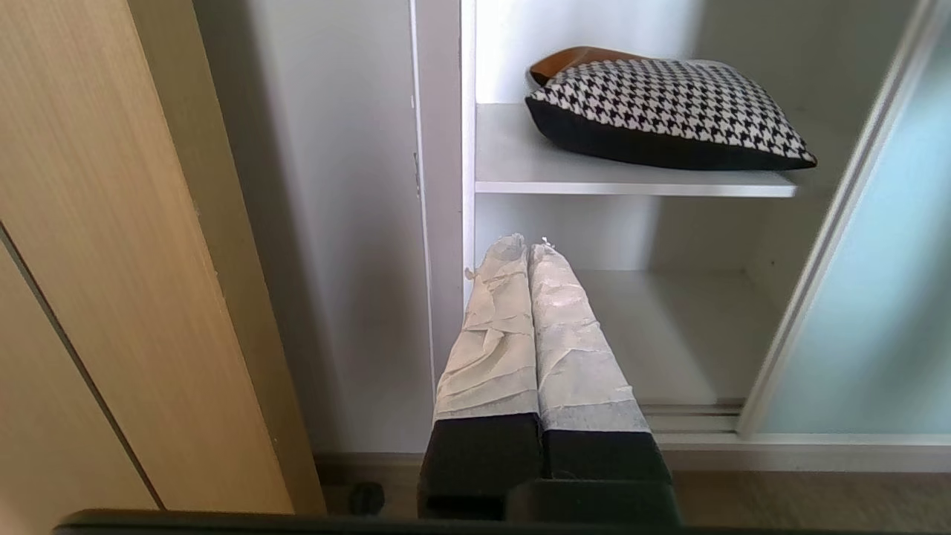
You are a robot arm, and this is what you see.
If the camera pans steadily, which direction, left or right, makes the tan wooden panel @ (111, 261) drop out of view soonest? right
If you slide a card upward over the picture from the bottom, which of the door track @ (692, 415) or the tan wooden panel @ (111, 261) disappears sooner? the door track
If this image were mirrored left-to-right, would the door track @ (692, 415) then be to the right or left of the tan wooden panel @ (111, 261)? left
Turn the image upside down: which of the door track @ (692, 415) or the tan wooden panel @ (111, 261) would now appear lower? the tan wooden panel
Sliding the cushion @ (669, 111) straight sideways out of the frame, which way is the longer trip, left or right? left
